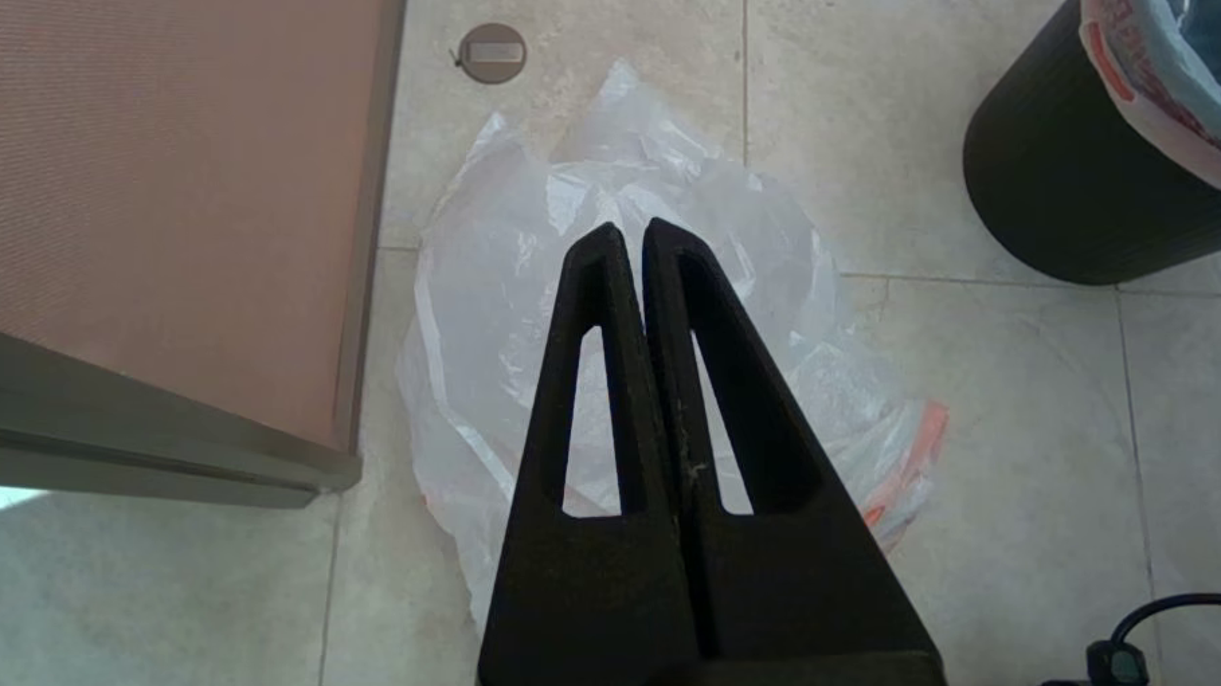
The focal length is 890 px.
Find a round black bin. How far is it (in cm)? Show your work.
Position in the image: (1059, 187)
Edge pixels: (1001, 77), (1185, 263)
Size in pixels = √((1185 − 1001)² + (263 − 77)²) = 262 px
Real size ≈ 19.2 cm
Depth = focal length × real size / size in pixels = 890 × 19.2 / 262 = 65.2 cm
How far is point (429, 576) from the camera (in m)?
0.65
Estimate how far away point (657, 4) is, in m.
0.82
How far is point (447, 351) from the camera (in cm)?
52.2
